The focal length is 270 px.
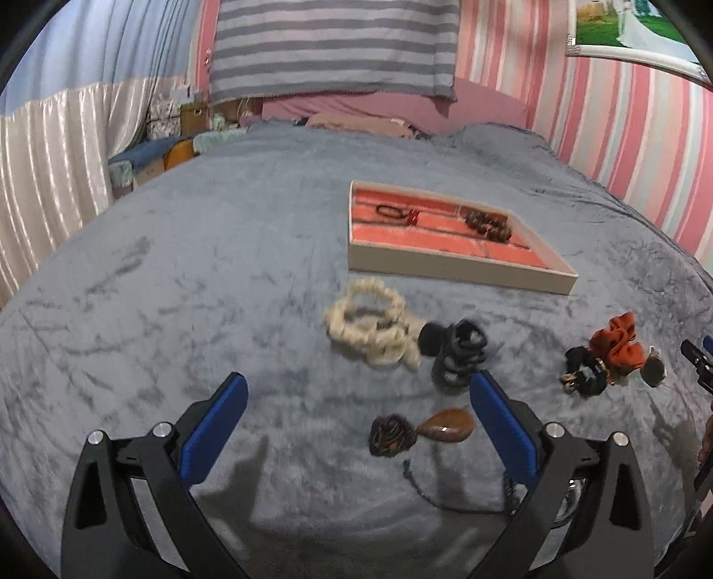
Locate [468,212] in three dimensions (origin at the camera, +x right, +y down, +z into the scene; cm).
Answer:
(21.7, -15.7, 49.1)

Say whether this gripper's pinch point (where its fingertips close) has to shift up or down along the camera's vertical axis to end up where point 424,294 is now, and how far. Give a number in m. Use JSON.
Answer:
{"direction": "up", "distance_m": 0.032}

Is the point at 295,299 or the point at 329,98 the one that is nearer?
the point at 295,299

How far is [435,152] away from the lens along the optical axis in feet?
3.790

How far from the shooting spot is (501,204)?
0.627 m

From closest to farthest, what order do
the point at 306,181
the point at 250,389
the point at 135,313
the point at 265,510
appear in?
the point at 265,510 → the point at 250,389 → the point at 135,313 → the point at 306,181

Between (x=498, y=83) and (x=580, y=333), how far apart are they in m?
2.269

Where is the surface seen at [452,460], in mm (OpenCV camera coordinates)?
(61, 108, 146)

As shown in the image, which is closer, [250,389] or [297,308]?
[250,389]

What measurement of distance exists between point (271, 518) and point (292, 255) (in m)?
0.263

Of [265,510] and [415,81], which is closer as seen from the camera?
[265,510]

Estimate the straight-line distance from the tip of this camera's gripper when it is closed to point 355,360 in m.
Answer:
0.077

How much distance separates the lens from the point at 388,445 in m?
0.146

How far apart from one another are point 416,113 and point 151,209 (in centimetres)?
182.4

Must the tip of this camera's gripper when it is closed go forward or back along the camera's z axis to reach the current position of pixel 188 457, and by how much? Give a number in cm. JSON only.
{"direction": "back", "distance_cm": 7.4}

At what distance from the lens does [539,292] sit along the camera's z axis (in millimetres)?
313

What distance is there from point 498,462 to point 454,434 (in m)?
0.041

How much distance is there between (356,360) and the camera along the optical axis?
0.206m

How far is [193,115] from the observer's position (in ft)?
4.868

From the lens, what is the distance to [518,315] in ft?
0.875

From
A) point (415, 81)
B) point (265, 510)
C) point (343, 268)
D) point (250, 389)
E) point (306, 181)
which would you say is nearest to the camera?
point (265, 510)

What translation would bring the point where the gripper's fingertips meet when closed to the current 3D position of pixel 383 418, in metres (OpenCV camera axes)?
(0.017, 0.043, 0.026)

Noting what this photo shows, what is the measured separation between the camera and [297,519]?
10.8 centimetres

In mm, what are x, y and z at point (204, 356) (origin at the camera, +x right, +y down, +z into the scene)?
(-118, 50, 185)

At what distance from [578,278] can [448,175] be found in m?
0.540

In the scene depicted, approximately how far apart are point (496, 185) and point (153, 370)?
1005 millimetres

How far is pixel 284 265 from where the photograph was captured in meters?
0.291
